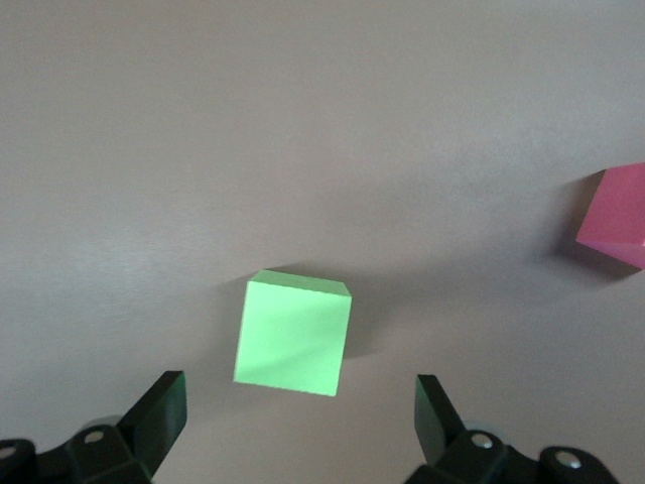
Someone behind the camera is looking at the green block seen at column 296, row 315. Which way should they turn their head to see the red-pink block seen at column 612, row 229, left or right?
Right

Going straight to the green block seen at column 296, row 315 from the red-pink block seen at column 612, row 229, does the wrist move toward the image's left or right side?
Left

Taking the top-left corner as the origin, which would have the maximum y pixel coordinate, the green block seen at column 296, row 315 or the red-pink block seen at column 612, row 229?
The green block

